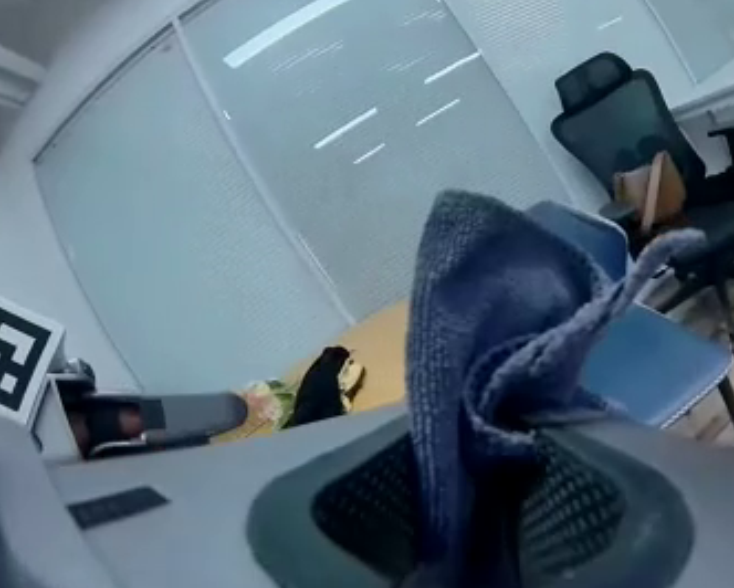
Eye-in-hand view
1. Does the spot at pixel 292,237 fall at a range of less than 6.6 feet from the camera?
yes
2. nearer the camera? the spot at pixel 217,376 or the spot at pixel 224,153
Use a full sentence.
Between the spot at pixel 217,376 and the spot at pixel 224,153, the one that comes first in depth is the spot at pixel 224,153.
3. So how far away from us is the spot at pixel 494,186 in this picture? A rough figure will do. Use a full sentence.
Looking through the camera, the spot at pixel 494,186 is about 4 feet away.
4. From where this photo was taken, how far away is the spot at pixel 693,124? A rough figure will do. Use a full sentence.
Seen from the camera, the spot at pixel 693,124 lies at a depth of 3 feet.
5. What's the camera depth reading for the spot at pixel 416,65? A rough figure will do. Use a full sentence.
The estimated depth of the spot at pixel 416,65 from the camera is 4 feet.
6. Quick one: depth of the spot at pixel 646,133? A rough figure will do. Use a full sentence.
The spot at pixel 646,133 has a depth from the camera of 3 feet.
